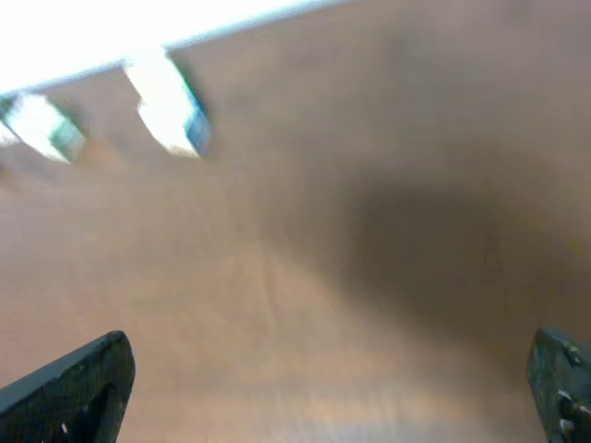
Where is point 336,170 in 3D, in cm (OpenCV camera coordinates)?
(2.9, -3.6, 28.0)

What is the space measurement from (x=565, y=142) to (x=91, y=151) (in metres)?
0.364

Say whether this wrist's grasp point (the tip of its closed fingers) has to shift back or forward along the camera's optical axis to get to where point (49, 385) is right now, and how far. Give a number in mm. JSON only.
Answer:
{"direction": "back", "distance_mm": 23}

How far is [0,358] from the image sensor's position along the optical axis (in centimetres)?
29.7

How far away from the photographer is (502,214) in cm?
23.7

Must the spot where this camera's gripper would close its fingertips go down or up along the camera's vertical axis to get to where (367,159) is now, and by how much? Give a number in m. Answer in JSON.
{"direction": "up", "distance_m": 0.078}

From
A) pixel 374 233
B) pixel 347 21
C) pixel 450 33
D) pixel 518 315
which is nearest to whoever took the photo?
pixel 518 315

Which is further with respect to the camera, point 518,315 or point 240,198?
point 240,198

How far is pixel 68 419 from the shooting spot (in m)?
0.075

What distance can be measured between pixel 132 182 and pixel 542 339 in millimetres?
310

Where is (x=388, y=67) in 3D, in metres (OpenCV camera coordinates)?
(0.072, -0.119, 0.303)

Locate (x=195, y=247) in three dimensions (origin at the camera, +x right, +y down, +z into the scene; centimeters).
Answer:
(-7.0, 1.9, 28.8)

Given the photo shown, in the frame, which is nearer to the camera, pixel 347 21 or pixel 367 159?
pixel 367 159

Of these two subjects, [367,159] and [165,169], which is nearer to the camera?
[367,159]

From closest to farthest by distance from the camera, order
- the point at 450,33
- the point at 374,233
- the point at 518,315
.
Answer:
the point at 518,315 → the point at 374,233 → the point at 450,33

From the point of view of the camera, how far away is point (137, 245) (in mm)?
303

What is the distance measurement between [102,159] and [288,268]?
0.647ft

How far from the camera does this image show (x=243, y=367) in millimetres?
246

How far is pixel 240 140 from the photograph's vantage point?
31.4 cm

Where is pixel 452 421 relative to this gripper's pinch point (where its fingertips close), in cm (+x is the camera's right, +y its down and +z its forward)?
(7.6, 7.1, 10.9)

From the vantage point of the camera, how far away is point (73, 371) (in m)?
0.077

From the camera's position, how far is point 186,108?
0.304 meters

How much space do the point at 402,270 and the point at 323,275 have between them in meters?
0.049

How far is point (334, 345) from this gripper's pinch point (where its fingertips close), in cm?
14.7

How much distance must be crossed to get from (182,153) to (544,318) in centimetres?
27.6

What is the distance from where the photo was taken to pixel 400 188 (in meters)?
0.262

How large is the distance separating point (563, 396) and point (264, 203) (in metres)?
0.228
